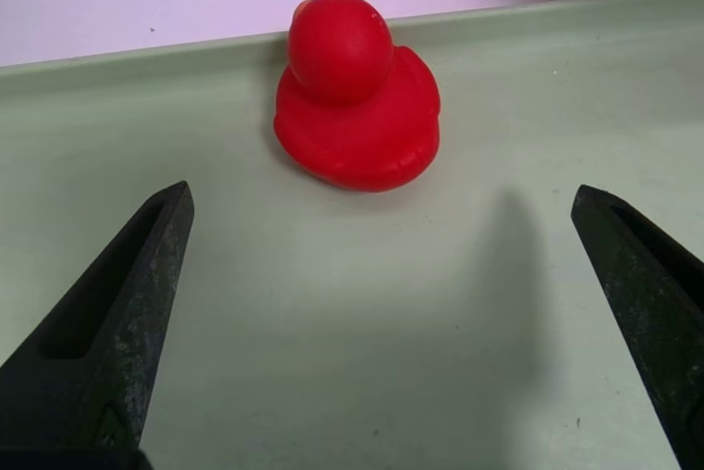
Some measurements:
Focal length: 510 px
How far is the red rubber duck at x=354, y=101 from me, looking through this camera in m?

0.134

width check, the red rubber duck at x=354, y=101 vs 0.07 metres: is it wider
Write 1 for yes and 0 for no.

0

